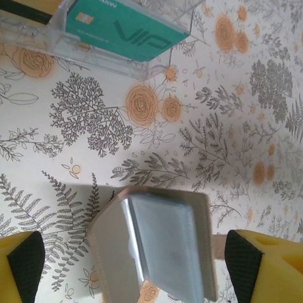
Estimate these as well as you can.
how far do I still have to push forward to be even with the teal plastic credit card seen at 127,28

5.3 inches from the fingertips.

